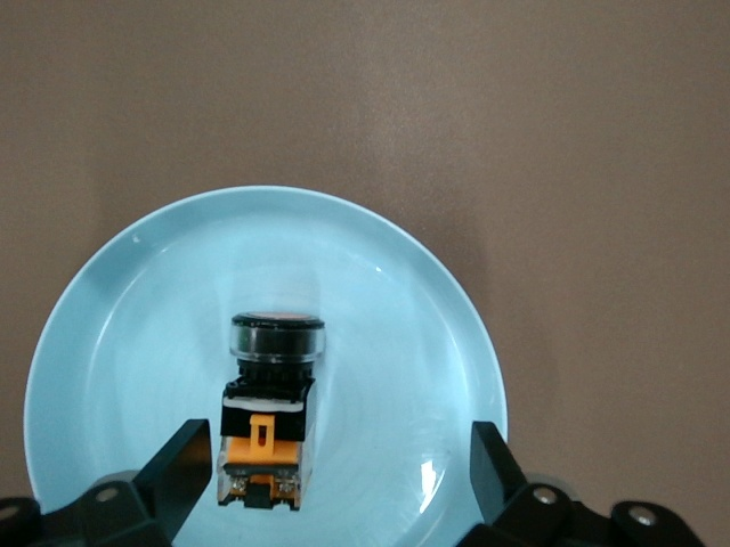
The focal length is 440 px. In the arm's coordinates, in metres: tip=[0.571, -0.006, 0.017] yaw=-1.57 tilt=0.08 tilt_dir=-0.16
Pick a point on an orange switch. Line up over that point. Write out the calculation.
Orange switch: at (269, 409)
Where the gripper would land: (343, 425)
Error right in the image ≈ -0.023 m
Error up in the image ≈ 0.018 m
Image right, in the arm's axes = (cos(yaw), sin(yaw)) = (cos(-1.57), sin(-1.57)) = (0.001, -1.000)
Image up, in the arm's axes = (-sin(yaw), cos(yaw)) = (1.000, 0.001)
Move = error right * image right + error up * image up = -0.023 * (0.001, -1.000) + 0.018 * (1.000, 0.001) = (0.018, 0.023) m
Goal = tip + move = (0.571, -0.006) + (0.018, 0.023) = (0.589, 0.017) m
Distance to move = sqrt(0.018^2 + 0.023^2) = 0.029 m
Lined up already (within 0.02 m)? 0.029 >= 0.02, so no
